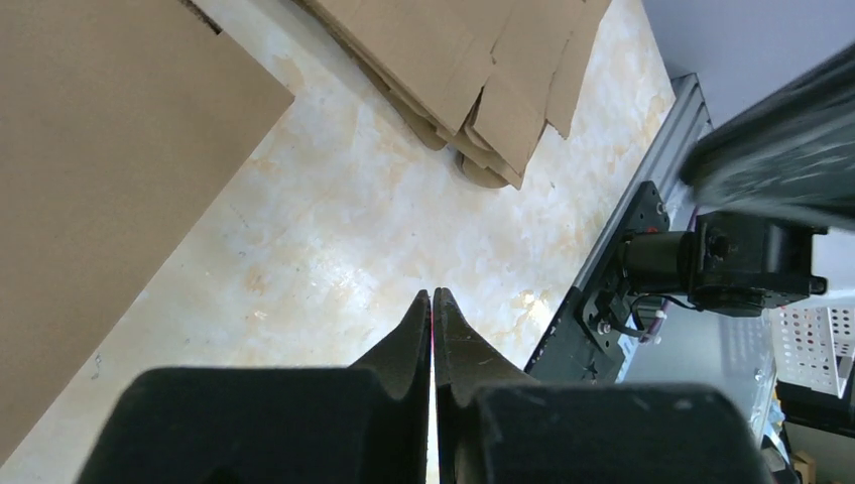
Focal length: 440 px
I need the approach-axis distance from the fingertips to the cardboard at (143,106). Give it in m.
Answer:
0.067 m more.
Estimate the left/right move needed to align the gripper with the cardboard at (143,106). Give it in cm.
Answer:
I'd say 11.4 cm left.
